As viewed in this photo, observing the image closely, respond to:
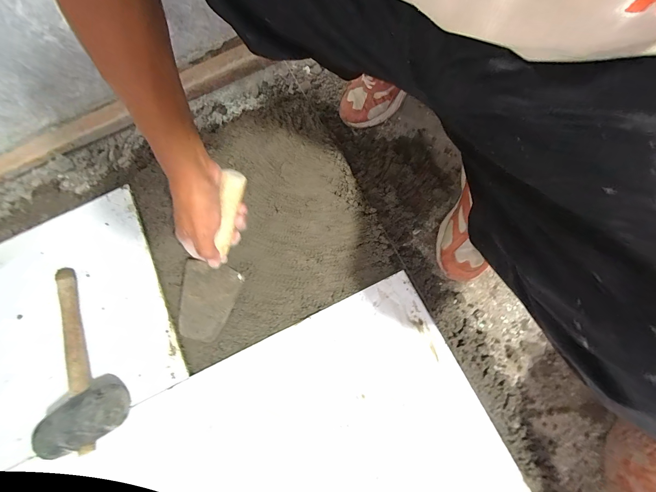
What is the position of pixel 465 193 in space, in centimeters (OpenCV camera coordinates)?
(25.0, -9.5, 51.5)

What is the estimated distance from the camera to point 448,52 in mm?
261

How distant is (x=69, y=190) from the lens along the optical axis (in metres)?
0.66

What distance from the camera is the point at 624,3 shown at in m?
0.14

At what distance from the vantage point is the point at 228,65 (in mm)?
678

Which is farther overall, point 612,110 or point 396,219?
point 396,219

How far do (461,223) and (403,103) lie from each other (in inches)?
12.37

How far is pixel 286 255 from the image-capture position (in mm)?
511

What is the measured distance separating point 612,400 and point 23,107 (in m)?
1.06

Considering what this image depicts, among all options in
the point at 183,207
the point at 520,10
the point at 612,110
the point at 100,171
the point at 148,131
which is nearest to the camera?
the point at 520,10

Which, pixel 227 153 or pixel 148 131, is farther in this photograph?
pixel 227 153

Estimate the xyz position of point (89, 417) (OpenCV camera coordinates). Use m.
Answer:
(-0.331, 0.239, 0.395)

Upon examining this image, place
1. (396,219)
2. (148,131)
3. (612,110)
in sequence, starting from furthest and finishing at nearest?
1. (396,219)
2. (148,131)
3. (612,110)

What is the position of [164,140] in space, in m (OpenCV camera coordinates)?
(-0.173, -0.113, 0.302)

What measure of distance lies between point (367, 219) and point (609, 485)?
1.701 ft

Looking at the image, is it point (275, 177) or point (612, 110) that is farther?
point (275, 177)

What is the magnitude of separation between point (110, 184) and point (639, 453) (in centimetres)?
101.4

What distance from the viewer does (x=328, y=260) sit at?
503 millimetres

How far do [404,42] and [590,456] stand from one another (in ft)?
2.02

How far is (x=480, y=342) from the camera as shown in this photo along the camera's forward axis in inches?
19.18

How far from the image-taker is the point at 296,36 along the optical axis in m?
0.28

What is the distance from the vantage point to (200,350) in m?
0.49

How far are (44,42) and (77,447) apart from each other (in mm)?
729
